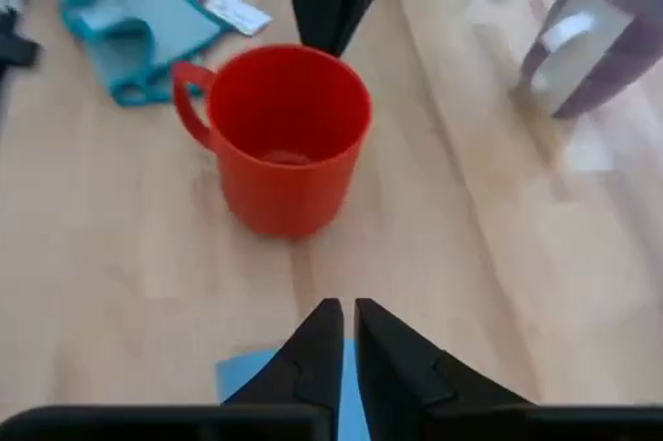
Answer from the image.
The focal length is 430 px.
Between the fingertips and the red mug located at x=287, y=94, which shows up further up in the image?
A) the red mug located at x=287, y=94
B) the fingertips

A)

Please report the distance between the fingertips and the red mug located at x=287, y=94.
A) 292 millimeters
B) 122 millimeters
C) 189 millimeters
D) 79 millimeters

C)

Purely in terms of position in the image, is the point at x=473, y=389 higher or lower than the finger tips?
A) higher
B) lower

B)

